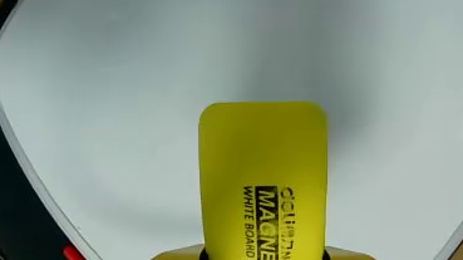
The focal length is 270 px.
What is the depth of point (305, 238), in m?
0.09
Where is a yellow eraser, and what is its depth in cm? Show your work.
Location: (262, 148)
Endpoints: (203, 222), (324, 222)
Span in pixels = 324 − 203 = 121 px
True span ≈ 4.4 cm
Depth = focal length × true span ÷ span in pixels = 270 × 4.4 ÷ 121 = 9.8 cm
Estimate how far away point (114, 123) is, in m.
0.20
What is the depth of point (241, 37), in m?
0.20
